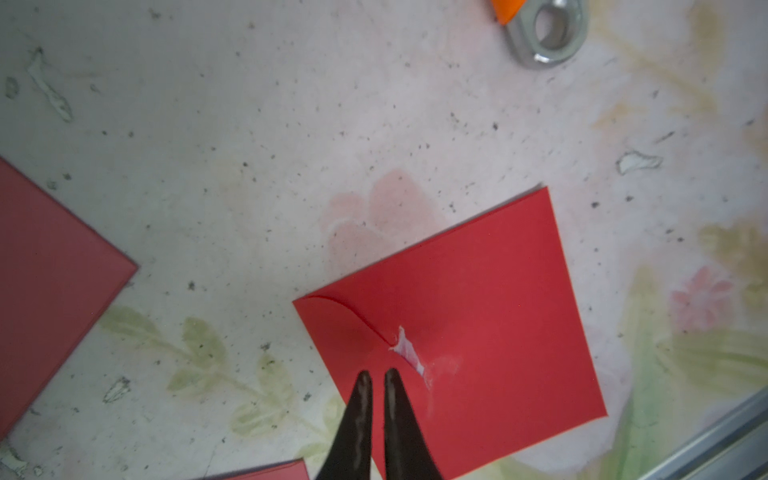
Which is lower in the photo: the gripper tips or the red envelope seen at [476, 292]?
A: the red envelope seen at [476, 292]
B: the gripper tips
B: the gripper tips

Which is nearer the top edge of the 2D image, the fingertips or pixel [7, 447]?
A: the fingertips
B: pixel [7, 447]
A: the fingertips

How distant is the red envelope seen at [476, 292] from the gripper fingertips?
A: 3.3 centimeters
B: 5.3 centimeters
B: 5.3 centimeters

